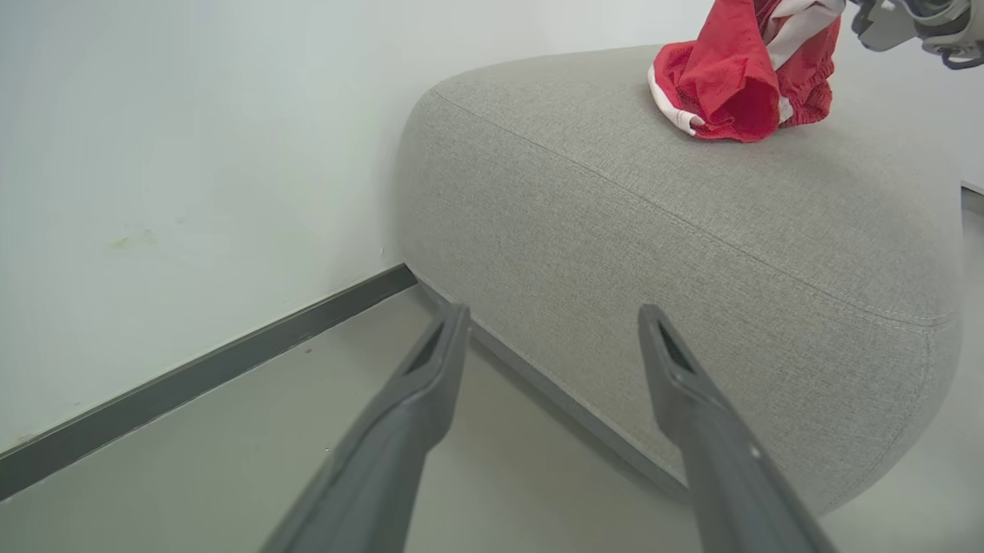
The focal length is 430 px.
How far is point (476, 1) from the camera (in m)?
0.494
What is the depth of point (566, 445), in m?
0.512
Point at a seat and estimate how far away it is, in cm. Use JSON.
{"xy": [687, 257], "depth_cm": 31.0}
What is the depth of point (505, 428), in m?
0.517
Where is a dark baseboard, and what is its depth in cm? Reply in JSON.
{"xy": [199, 389], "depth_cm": 48.2}
